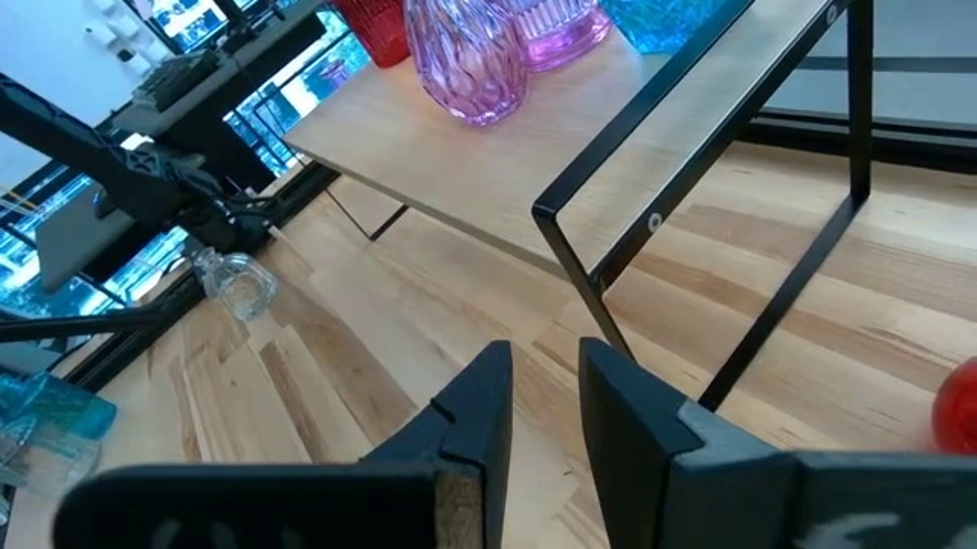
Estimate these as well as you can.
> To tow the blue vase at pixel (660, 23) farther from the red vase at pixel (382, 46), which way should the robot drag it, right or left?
Right
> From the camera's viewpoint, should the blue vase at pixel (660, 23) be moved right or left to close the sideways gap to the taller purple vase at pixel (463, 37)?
Left
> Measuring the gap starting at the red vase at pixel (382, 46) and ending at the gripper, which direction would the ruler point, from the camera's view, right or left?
Right
